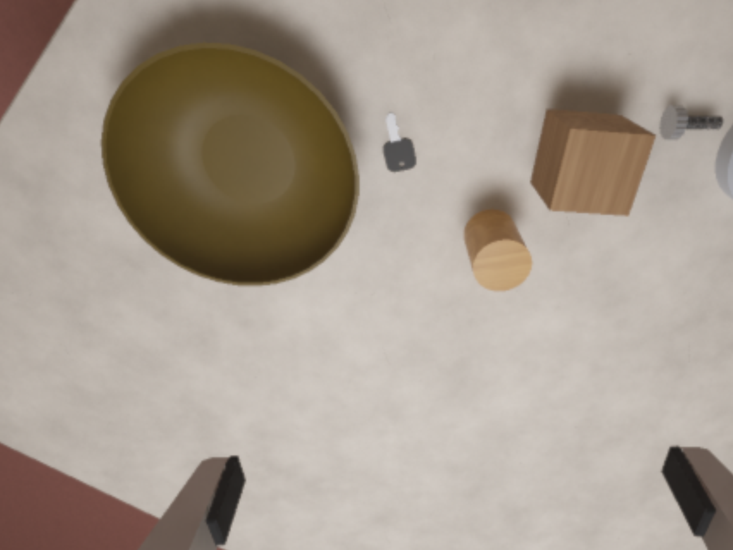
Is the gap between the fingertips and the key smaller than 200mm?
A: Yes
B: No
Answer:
B
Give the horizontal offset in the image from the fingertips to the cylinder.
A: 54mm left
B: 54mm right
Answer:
B
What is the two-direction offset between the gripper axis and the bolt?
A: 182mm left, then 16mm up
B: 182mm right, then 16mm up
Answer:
B
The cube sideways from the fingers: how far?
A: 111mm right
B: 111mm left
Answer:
A
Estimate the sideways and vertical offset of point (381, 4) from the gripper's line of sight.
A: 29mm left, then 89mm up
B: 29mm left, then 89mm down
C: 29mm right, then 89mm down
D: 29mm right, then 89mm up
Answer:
A
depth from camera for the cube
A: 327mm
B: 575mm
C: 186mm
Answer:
A
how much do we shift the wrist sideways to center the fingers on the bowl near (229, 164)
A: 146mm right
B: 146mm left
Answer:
B
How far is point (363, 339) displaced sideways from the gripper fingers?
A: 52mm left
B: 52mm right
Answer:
A
